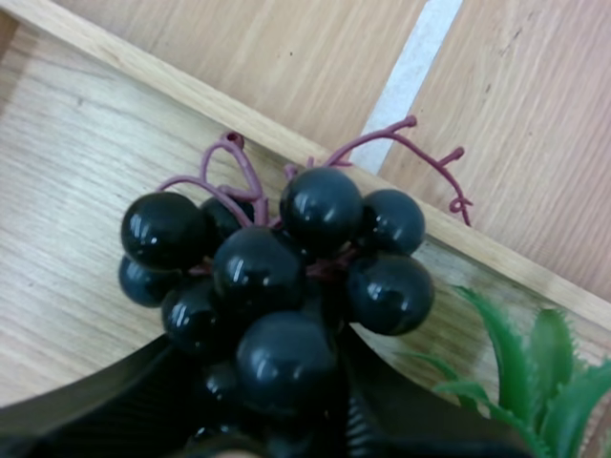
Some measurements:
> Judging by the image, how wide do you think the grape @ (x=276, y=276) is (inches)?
Best guess: 0.8 inches.
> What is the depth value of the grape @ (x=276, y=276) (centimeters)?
7.6 centimeters from the camera.
